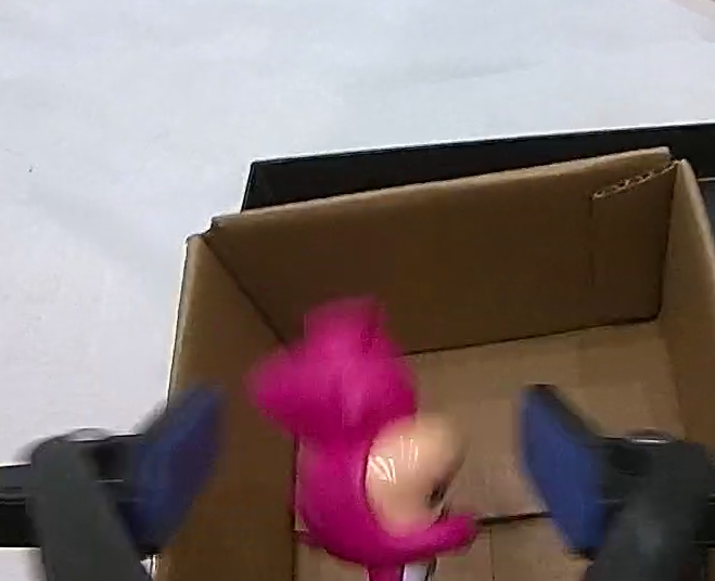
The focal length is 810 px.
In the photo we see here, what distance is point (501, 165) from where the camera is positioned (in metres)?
0.311

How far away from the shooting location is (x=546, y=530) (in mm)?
252

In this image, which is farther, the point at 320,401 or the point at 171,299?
the point at 171,299

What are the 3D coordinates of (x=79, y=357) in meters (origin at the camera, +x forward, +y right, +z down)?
(0.326, -0.116, 0.030)

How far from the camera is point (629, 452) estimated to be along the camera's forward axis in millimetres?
94

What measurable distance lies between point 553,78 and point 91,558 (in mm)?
332

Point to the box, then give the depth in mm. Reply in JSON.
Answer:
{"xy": [432, 258], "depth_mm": 243}

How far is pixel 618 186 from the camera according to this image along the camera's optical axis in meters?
0.217

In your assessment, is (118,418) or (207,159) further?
(207,159)

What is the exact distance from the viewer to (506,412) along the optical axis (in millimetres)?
273

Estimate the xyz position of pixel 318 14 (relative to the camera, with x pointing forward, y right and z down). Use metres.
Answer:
(0.414, -0.021, -0.147)

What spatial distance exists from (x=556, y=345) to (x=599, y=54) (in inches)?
6.20

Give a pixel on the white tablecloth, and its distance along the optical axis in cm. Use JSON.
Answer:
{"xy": [85, 53], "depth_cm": 43.9}

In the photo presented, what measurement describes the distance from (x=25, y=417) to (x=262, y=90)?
0.194 meters

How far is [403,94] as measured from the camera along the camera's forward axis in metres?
0.369

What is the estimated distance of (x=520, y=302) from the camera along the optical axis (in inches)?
10.39

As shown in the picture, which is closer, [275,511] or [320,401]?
[320,401]

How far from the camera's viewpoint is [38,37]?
46.0 cm

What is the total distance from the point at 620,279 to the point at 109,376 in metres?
0.201
